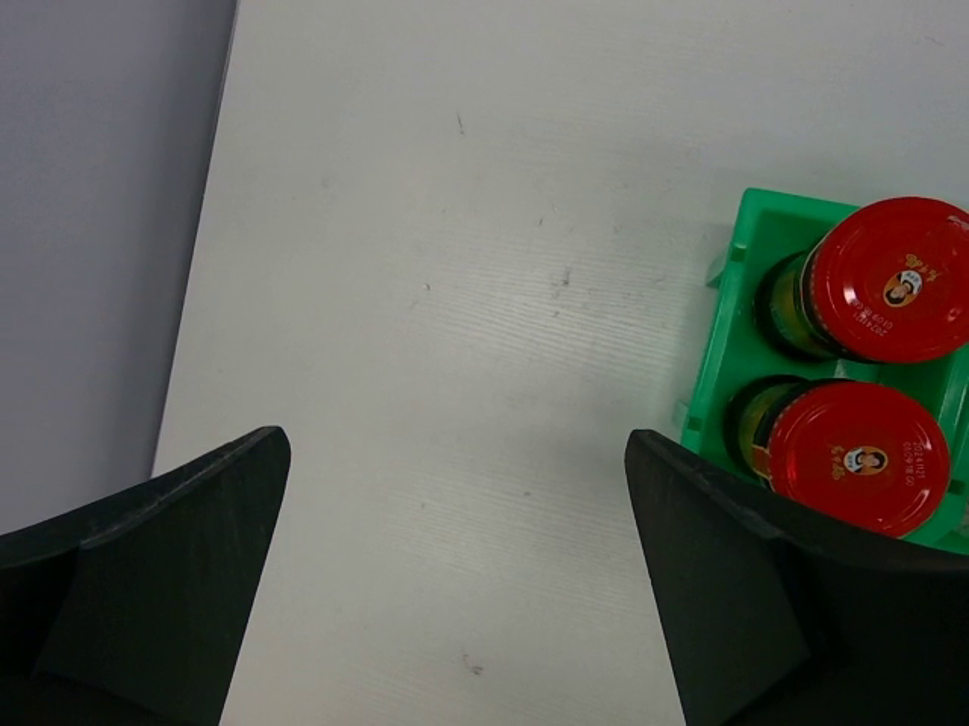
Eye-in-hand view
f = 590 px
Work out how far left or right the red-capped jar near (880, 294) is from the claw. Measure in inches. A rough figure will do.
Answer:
6 inches right.
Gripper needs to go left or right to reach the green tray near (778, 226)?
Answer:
Right.
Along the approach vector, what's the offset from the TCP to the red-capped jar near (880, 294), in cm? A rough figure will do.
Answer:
9 centimeters.
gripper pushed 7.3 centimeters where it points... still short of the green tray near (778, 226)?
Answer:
Yes.
